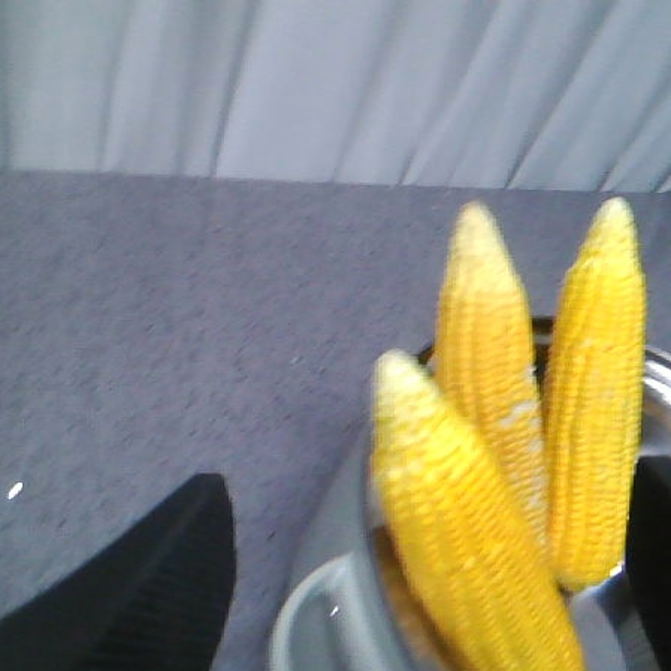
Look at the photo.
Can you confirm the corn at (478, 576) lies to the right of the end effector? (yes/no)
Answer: Yes
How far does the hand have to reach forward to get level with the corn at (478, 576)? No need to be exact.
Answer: About 10 centimeters
